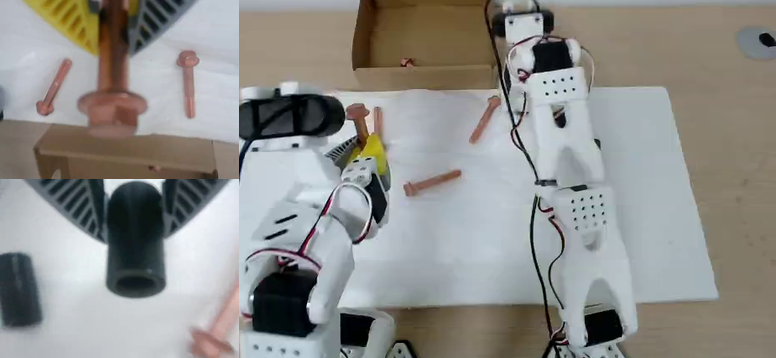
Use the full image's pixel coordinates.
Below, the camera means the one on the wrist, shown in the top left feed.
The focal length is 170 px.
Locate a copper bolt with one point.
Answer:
(113, 80)

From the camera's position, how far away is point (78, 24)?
0.255ft

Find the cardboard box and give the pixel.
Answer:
(123, 151)
